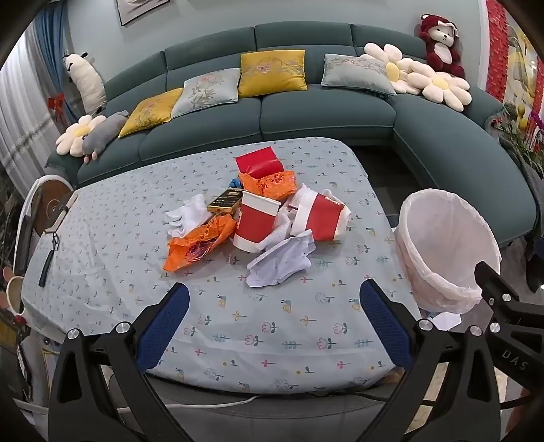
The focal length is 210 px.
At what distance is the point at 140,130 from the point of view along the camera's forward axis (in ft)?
3.39

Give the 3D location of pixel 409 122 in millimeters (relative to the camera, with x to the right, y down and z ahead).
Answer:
(636, -457, 742)

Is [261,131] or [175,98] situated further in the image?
[175,98]

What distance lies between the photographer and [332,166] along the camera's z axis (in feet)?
1.53

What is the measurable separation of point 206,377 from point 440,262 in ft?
1.85

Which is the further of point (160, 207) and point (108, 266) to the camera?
point (160, 207)

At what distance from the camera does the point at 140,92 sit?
1.18 meters

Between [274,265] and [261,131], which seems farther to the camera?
[261,131]

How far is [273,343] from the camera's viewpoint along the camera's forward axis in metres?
0.24

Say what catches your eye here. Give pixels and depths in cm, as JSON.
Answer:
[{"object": "tipped red cup", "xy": [321, 218], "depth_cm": 32.1}, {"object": "dark box", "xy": [226, 201], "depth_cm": 38.4}, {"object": "upright red cup", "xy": [256, 221], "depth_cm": 30.7}, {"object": "flowered desk", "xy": [119, 245], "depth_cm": 39.2}]

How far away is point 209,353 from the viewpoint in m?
0.24

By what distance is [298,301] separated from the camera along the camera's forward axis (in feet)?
0.91

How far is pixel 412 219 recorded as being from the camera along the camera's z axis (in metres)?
0.38

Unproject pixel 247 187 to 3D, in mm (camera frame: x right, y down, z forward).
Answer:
(-46, -63, 383)

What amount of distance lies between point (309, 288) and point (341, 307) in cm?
5.5

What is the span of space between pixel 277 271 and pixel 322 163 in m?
0.30

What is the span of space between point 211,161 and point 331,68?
3.213 feet

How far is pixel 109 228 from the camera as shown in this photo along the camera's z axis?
437 millimetres
